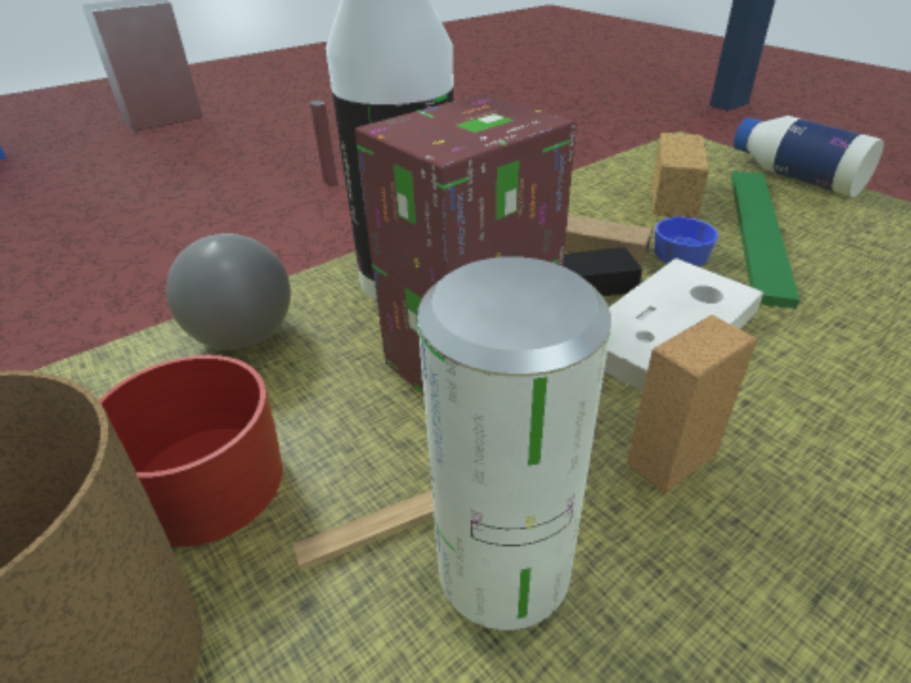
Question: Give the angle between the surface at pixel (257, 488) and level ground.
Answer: 86°

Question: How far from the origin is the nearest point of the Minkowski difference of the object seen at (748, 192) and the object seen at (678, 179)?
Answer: 32 mm

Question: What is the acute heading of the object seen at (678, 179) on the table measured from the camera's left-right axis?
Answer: 75°

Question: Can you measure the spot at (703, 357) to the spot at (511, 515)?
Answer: 110 mm

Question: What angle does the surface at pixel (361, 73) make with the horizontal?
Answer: 90°

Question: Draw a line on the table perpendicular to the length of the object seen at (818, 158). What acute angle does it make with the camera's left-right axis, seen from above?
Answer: 38°

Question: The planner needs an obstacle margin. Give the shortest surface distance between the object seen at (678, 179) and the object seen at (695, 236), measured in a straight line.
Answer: 39 mm

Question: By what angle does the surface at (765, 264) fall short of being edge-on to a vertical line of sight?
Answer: 90°

